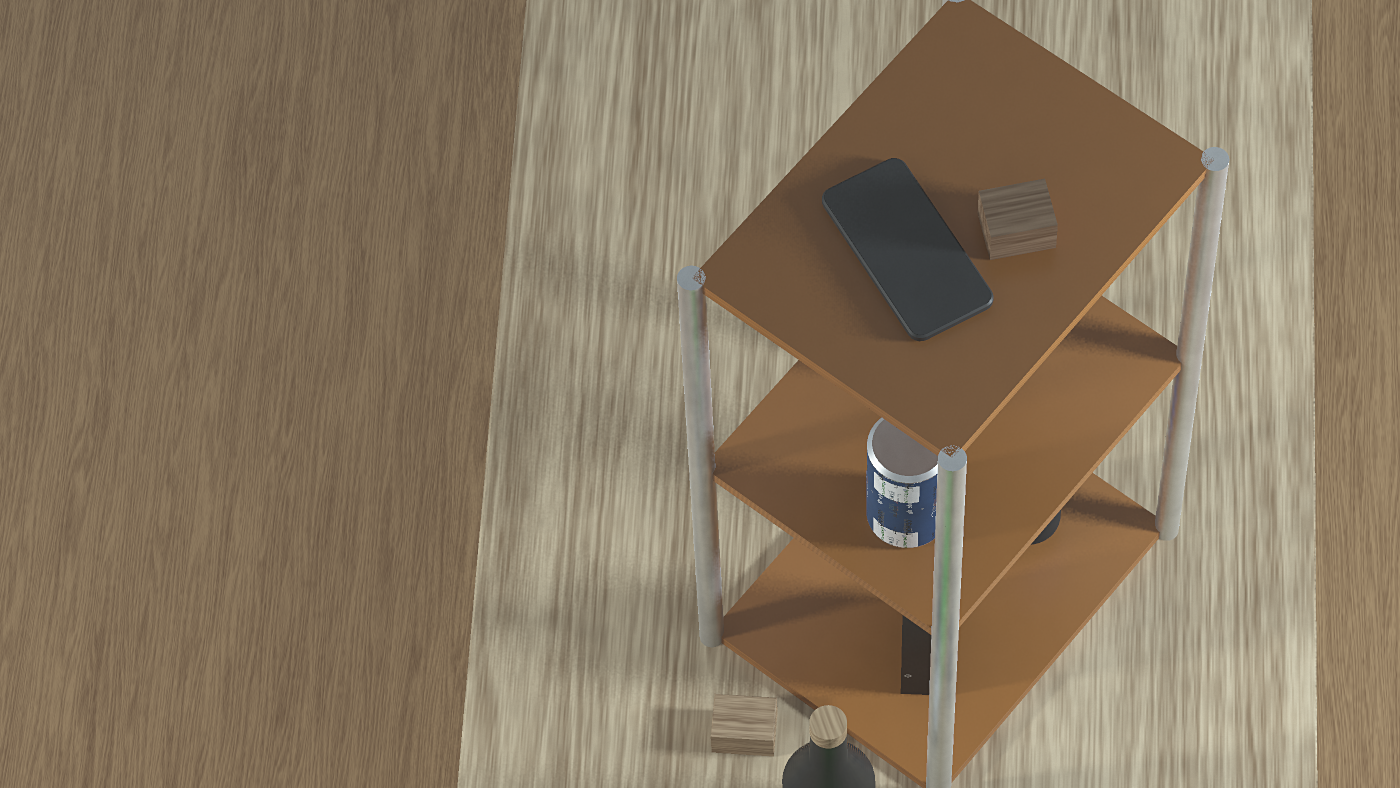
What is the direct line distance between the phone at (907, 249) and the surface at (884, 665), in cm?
63 cm
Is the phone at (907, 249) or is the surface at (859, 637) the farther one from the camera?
the surface at (859, 637)
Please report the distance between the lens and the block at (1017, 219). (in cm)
354 cm
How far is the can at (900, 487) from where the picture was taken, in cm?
370 cm
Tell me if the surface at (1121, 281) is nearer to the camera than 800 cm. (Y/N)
Y
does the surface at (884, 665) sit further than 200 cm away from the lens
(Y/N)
Y
